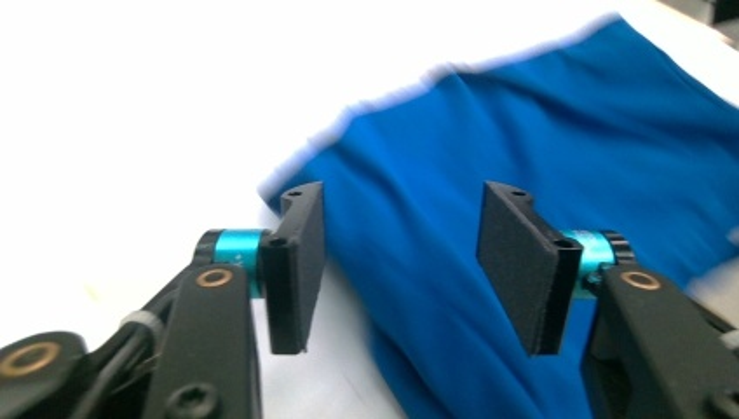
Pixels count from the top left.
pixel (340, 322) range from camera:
15.0 centimeters
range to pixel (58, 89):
19.9 centimeters
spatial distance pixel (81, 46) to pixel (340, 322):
22.5 centimeters
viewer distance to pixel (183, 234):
16.1 centimeters
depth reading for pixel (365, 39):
28.0 centimeters
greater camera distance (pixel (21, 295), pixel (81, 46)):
pixel (81, 46)
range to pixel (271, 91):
22.6 centimeters
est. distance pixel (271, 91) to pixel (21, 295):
15.2 centimeters
